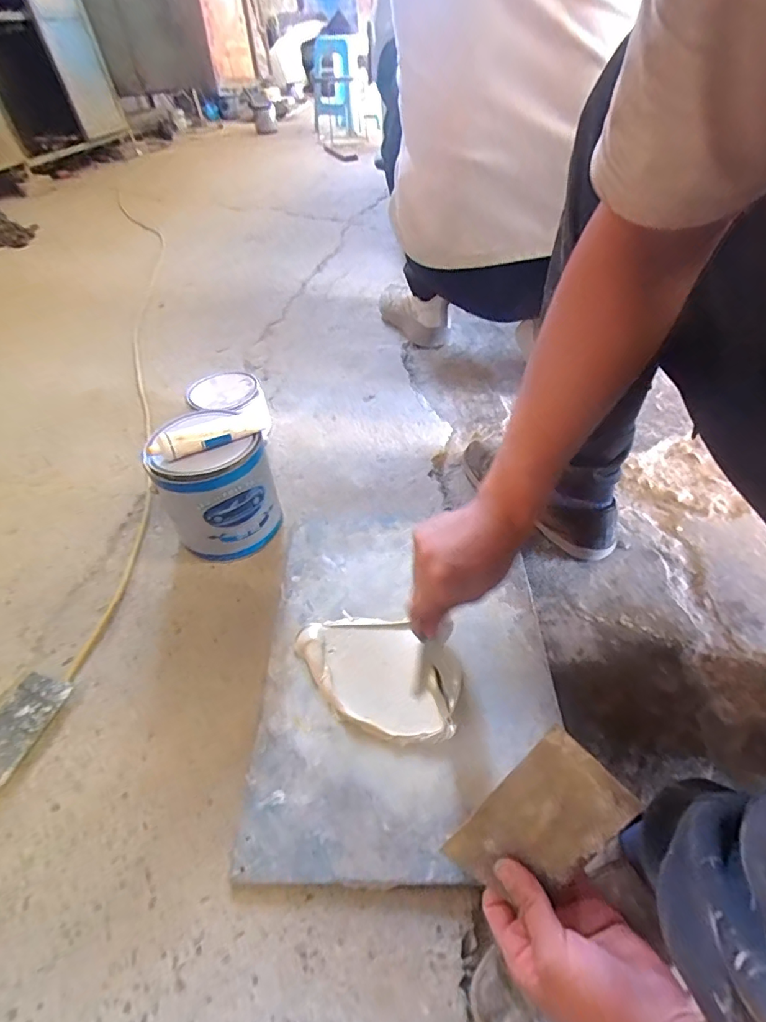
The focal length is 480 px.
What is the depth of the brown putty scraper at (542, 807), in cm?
36.6
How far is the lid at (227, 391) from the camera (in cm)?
85.5
